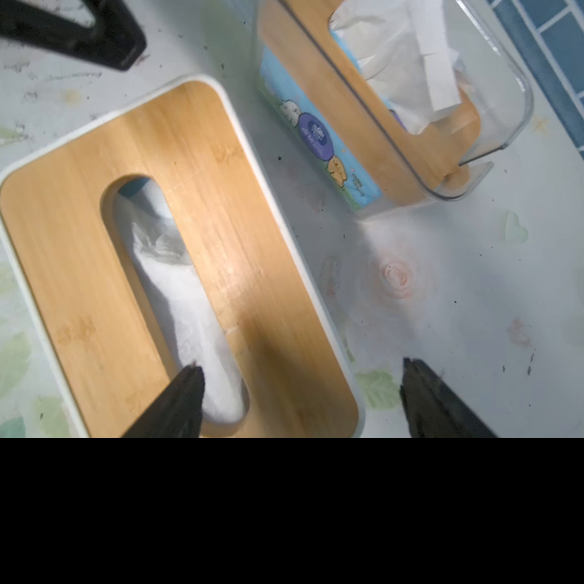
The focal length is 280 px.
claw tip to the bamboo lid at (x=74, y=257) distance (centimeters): 11.6
